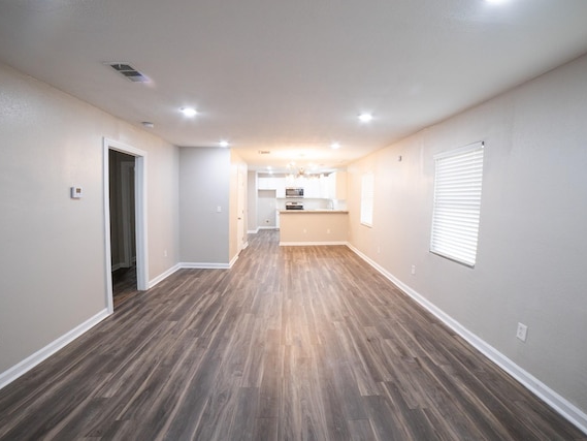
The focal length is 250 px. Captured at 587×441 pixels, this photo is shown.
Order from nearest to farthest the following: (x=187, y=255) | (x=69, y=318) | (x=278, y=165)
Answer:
(x=69, y=318) → (x=187, y=255) → (x=278, y=165)

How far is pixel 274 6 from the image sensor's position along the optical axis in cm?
133

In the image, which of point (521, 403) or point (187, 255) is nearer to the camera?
point (521, 403)

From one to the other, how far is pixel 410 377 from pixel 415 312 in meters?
1.34

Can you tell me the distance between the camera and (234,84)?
87.7 inches

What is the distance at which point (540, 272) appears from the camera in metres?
1.88

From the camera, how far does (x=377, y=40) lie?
1.57 m

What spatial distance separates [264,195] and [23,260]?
9127 mm

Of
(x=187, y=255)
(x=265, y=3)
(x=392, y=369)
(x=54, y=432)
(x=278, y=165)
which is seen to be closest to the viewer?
(x=265, y=3)

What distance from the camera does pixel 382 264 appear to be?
16.3ft

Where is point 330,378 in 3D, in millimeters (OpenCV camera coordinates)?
(306, 1280, 2048)

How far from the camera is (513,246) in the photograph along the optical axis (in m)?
2.11

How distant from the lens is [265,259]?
610 centimetres

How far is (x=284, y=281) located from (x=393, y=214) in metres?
2.30

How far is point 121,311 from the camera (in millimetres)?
3298

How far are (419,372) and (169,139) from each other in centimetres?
479

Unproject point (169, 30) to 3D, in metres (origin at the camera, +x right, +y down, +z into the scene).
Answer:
(-0.73, -1.13, 1.53)

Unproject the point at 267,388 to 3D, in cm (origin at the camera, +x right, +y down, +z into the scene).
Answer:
(-19, 129, 195)

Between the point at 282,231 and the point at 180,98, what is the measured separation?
5397 mm

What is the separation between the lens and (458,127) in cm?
283

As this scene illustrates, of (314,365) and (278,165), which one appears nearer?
(314,365)

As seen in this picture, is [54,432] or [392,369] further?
[392,369]

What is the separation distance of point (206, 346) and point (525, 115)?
3.50 m
